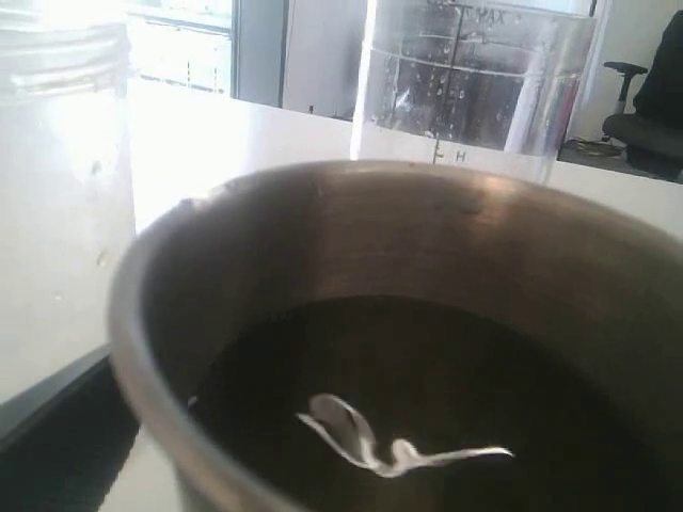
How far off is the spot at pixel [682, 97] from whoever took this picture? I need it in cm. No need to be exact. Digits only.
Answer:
220
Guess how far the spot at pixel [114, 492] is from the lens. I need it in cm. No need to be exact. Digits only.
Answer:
17
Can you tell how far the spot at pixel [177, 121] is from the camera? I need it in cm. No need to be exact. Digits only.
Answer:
55
